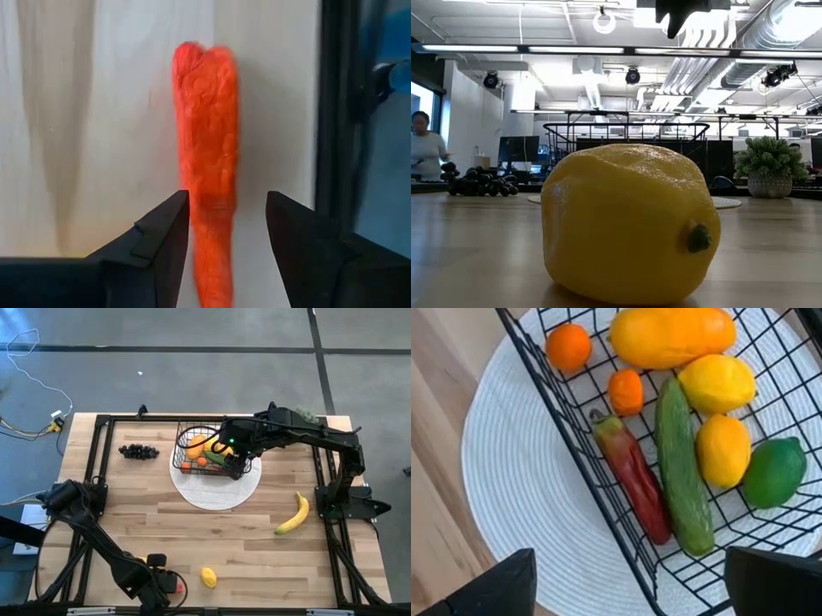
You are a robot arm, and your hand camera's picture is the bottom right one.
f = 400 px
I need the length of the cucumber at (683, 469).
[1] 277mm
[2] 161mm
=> [2] 161mm
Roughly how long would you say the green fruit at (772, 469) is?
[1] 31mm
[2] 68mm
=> [2] 68mm
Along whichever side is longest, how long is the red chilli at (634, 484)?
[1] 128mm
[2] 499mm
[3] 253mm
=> [1] 128mm
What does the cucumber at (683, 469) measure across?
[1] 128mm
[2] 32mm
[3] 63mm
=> [2] 32mm
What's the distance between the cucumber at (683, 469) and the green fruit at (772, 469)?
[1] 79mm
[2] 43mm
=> [1] 79mm
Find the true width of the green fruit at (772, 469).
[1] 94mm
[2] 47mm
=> [2] 47mm
